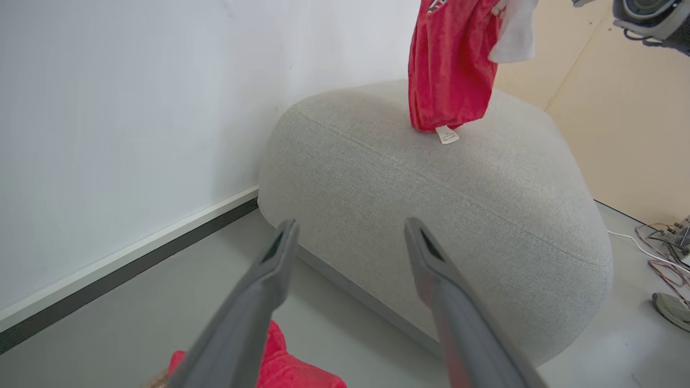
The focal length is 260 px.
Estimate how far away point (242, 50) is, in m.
0.44
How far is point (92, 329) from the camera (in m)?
0.39
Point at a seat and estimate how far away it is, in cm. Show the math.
Position in the image: (431, 204)
Edges: (300, 101), (598, 309)
Apparent span = √((598 − 300)² + (309 − 101)²) = 363 px
True span ≈ 51.3 cm
Distance = focal length × true span ÷ apparent span = 260 × 51.3 ÷ 363 = 36.7 cm
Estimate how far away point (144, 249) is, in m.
0.46
